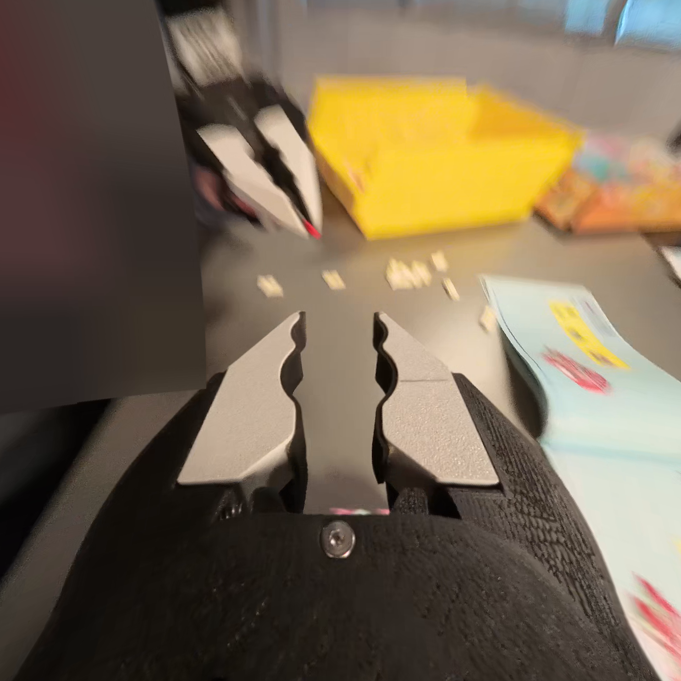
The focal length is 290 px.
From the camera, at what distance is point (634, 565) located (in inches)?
6.65

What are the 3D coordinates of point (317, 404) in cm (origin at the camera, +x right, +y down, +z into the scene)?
(-1.7, 4.8, 21.4)

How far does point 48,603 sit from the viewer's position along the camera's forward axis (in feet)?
0.459

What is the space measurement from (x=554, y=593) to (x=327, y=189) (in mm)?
453

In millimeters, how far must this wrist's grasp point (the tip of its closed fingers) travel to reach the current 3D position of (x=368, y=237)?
226

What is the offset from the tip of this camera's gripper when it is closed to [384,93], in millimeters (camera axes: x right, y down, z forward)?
(64, -344, 260)

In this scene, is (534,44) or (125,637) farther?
(534,44)

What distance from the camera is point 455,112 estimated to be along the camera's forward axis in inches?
18.20

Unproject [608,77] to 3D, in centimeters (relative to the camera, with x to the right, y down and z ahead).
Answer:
(208.4, -204.0, 221.9)

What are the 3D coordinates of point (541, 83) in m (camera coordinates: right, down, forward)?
(1.335, -1.708, 1.901)

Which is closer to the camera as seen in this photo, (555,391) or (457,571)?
(457,571)

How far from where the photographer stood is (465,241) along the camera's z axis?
360 millimetres

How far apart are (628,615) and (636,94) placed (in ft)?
12.162

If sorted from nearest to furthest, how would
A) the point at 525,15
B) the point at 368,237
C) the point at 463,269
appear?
the point at 463,269 < the point at 368,237 < the point at 525,15

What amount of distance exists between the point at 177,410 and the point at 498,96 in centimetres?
59.0

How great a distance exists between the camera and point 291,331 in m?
0.117

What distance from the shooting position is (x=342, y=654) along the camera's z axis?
39 millimetres

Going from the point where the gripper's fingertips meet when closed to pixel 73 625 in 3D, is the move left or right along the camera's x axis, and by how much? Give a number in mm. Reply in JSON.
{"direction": "left", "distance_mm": 41}

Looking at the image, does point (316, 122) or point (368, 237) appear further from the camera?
point (316, 122)

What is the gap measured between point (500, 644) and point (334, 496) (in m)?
0.152

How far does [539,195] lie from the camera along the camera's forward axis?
1.317 feet

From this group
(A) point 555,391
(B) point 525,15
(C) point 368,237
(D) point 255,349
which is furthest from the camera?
(B) point 525,15

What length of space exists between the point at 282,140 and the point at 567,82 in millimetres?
2801

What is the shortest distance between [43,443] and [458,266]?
1.390 ft

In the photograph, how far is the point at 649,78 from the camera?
2.200 m

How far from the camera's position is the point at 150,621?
1.63 inches

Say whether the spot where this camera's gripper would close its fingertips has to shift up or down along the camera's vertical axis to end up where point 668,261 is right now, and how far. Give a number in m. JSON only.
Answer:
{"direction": "up", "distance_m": 0.088}
